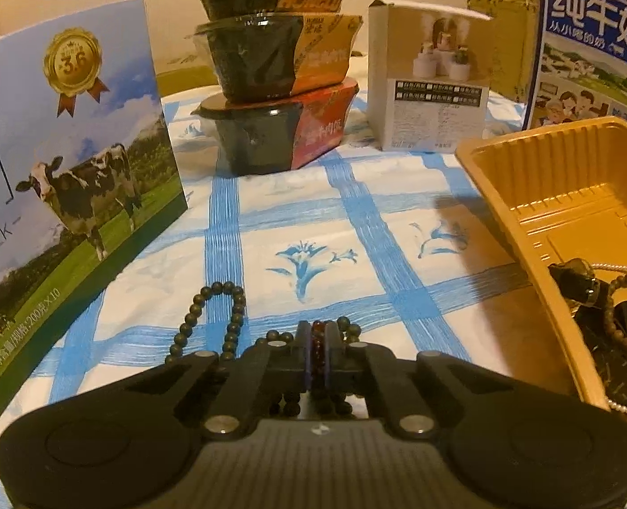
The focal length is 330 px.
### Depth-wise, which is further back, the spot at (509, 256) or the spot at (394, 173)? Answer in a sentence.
Between the spot at (509, 256) and the spot at (394, 173), the greater distance from the camera belongs to the spot at (394, 173).

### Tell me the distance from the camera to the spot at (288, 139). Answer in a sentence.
The distance from the camera to the spot at (288, 139) comes out to 31.0 cm.

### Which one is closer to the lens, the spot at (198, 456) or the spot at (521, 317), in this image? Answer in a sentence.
For the spot at (198, 456) versus the spot at (521, 317), closer to the camera is the spot at (198, 456).

